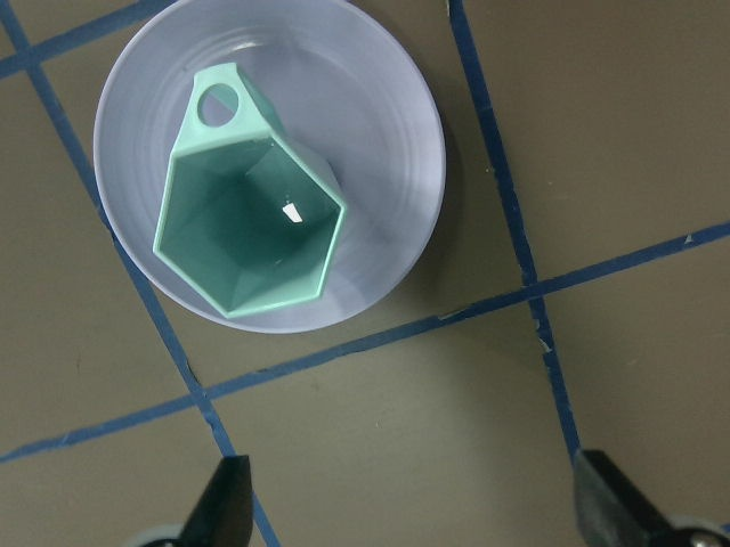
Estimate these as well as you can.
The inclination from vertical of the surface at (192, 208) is 4 deg.
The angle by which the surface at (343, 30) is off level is 26 deg.
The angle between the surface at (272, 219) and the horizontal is 6 deg.
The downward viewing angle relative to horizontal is 73 deg.
